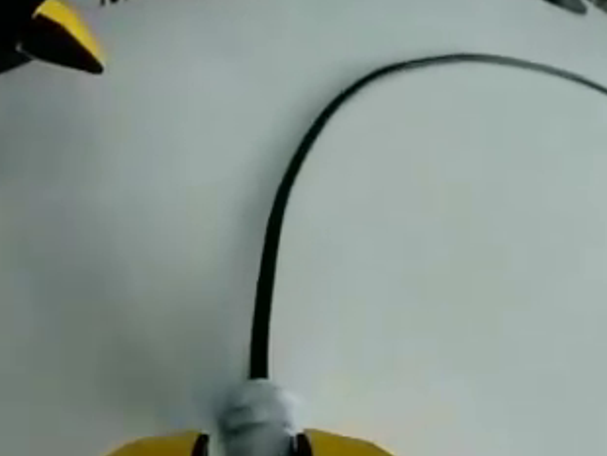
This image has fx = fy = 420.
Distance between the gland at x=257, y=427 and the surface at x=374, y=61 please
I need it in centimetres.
It's about 28.0 cm.
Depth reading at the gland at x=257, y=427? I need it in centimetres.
Roughly 10.7 cm from the viewpoint.
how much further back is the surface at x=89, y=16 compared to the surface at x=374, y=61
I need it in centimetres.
Around 7.4 cm deeper.
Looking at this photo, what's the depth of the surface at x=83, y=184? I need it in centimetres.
Roughly 19.8 cm from the viewpoint.
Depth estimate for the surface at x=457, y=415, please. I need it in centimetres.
About 13.4 cm.
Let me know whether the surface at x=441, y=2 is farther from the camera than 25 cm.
Yes.
